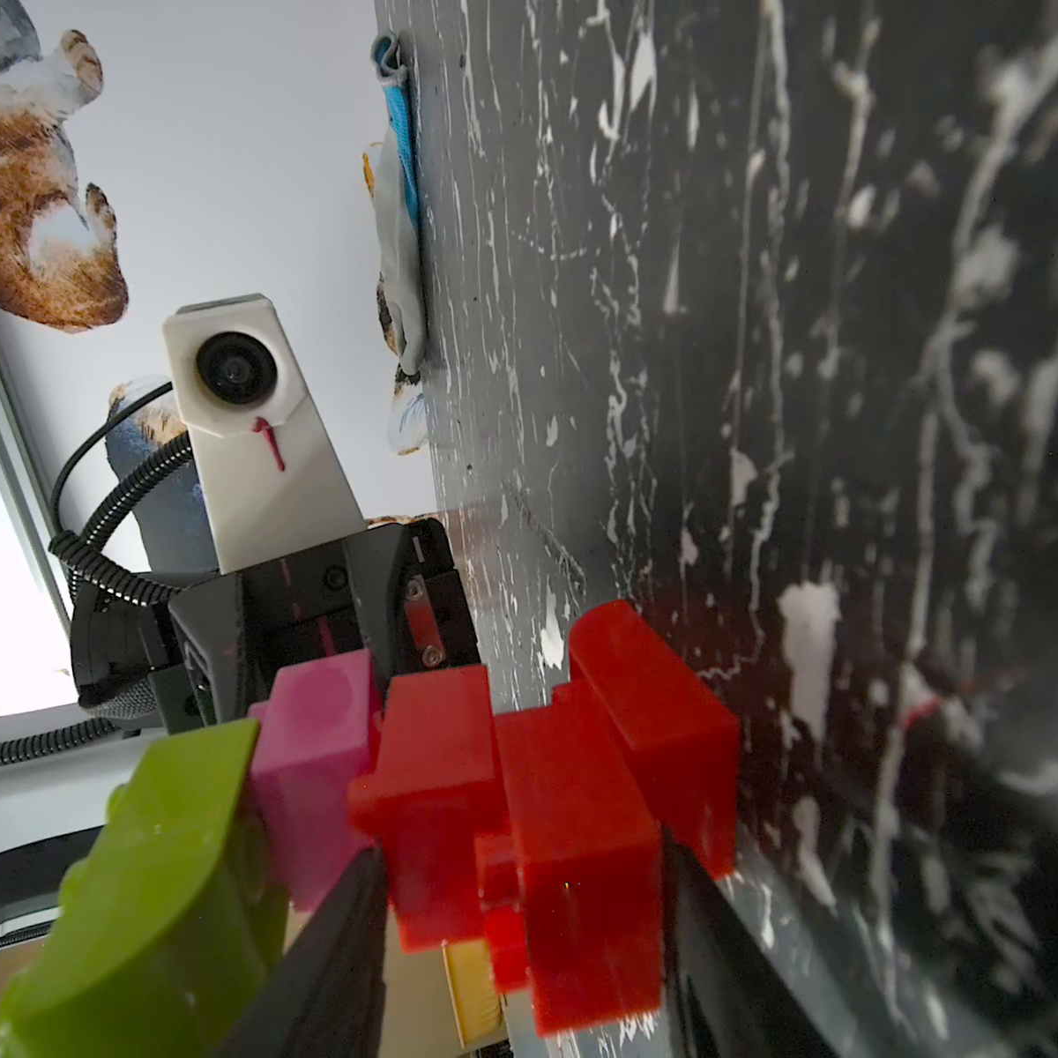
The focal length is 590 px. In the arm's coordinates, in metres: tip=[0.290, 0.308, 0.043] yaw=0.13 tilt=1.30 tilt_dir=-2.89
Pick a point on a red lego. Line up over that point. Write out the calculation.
Red lego: at (678, 729)
Where the gripper would land: (533, 875)
Offset right in the picture ≈ -0.004 m
Offset up in the picture ≈ 0.022 m
Picture right, in the arm's axes = (cos(yaw), sin(yaw)) = (cos(0.13), sin(0.13)) = (0.992, 0.130)
Picture up, in the arm's axes = (-sin(yaw), cos(yaw)) = (-0.130, 0.992)
Move = offset right × picture right + offset up × picture up = -0.004 × (0.992, 0.130) + 0.022 × (-0.130, 0.992) = (-0.007, 0.021) m
New position = tip + move = (0.290, 0.308) + (-0.007, 0.021) = (0.283, 0.329) m
Length of the move = √((-0.007)² + 0.021²) = 0.022 m
Lined up before moving (within 0.02 m)? 0.022 ≥ 0.02, so no
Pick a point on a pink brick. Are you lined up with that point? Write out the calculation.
Pink brick: at (319, 707)
Where the gripper would land: (533, 875)
Offset right in the picture ≈ -0.032 m
Offset up in the picture ≈ 0.011 m
Picture right, in the arm's axes = (cos(yaw), sin(yaw)) = (cos(0.13), sin(0.13)) = (0.992, 0.130)
Picture up, in the arm's axes = (-sin(yaw), cos(yaw)) = (-0.130, 0.992)
Move = offset right × picture right + offset up × picture up = -0.032 × (0.992, 0.130) + 0.011 × (-0.130, 0.992) = (-0.033, 0.007) m
New position = tip + move = (0.290, 0.308) + (-0.033, 0.007) = (0.257, 0.315) m
Length of the move = √((-0.033)² + 0.007²) = 0.034 m
Lined up (within 0.02 m)? 0.034 ≥ 0.02, so no
